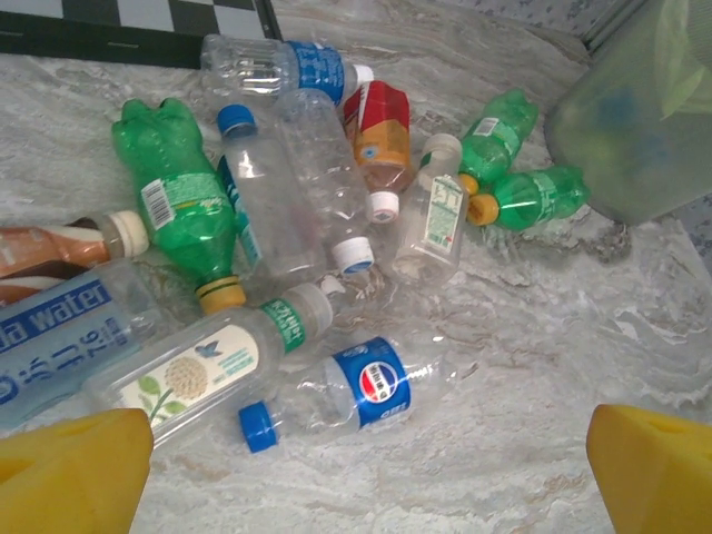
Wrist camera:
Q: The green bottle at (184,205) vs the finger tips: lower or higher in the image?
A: Higher.
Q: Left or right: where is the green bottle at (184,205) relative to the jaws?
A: Left.
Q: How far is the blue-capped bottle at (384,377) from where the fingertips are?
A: 20.7 cm.
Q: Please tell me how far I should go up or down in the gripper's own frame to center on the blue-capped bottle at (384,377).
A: Down by 12.3 cm.
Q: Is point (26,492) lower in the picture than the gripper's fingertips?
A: Yes.
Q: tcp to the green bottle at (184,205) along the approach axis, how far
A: 20.9 cm.
